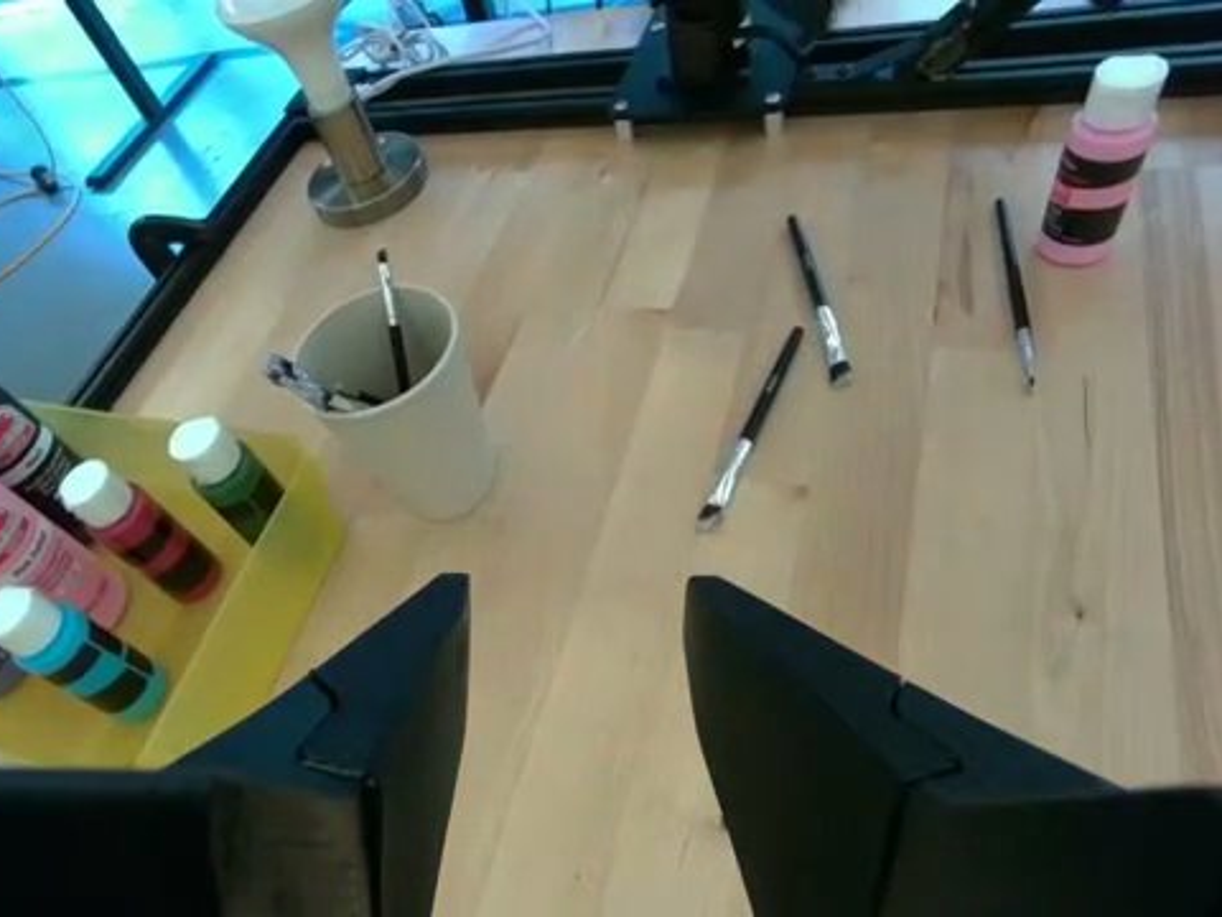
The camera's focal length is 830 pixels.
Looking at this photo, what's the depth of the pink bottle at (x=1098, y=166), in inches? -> About 15.2 in
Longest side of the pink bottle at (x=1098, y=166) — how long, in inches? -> About 4.0 in
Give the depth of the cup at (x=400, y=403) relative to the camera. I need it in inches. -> About 14.1 in
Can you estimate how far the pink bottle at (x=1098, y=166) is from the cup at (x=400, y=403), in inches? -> About 13.6 in
